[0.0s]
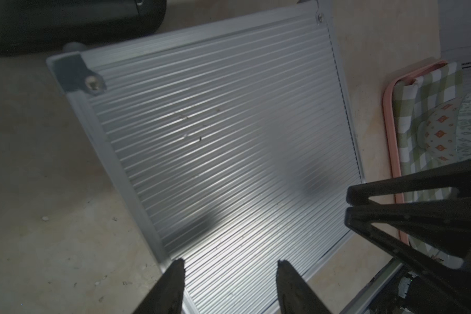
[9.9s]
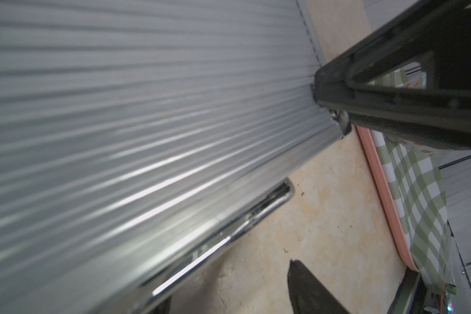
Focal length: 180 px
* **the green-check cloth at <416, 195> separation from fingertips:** 40 cm
